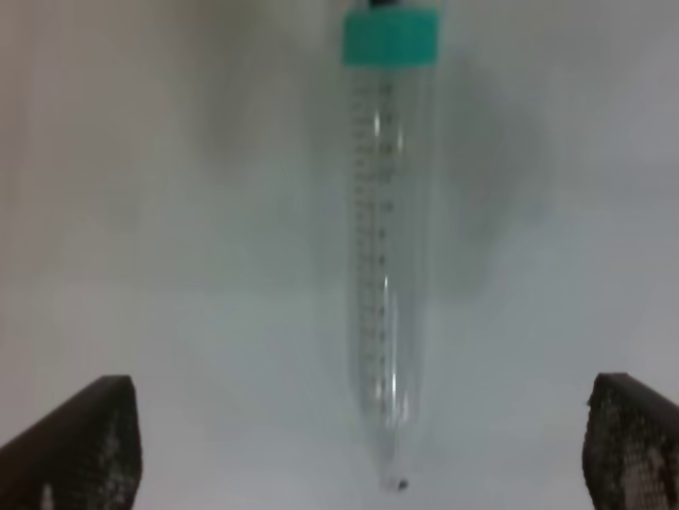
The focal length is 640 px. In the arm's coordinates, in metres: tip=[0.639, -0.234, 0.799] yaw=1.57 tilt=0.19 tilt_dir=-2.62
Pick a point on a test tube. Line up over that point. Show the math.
Test tube: pixel (387, 266)
Spot straight below the gripper: (363, 320)
Error right in the image ≈ 0.006 m
Error up in the image ≈ 0.015 m
Image right, in the arm's axes = (cos(yaw), sin(yaw)) = (cos(1.57), sin(1.57)) = (0.001, 1.000)
Image up, in the arm's axes = (-sin(yaw), cos(yaw)) = (-1.000, 0.001)
Move = error right · image right + error up · image up = 0.006 · (0.001, 1.000) + 0.015 · (-1.000, 0.001) = (-0.015, 0.006) m
Goal = tip + move = (0.639, -0.234) + (-0.015, 0.006) = (0.624, -0.228) m
Distance to move = √((-0.015)² + 0.006²) = 0.016 m
Lined up before moving (within 0.02 m)? 0.016 < 0.02, so yes
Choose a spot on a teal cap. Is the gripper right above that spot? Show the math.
Teal cap: pixel (390, 37)
Spot straight below the gripper: (363, 320)
Error right in the image ≈ 0.005 m
Error up in the image ≈ 0.072 m
Image right, in the arm's axes = (cos(yaw), sin(yaw)) = (cos(1.57), sin(1.57)) = (0.001, 1.000)
Image up, in the arm's axes = (-sin(yaw), cos(yaw)) = (-1.000, 0.001)
Move = error right · image right + error up · image up = 0.005 · (0.001, 1.000) + 0.072 · (-1.000, 0.001) = (-0.072, 0.005) m
Goal = tip + move = (0.639, -0.234) + (-0.072, 0.005) = (0.567, -0.229) m
Distance to move = √((-0.072)² + 0.005²) = 0.072 m
Lined up (within 0.02 m)? 0.072 ≥ 0.02, so no
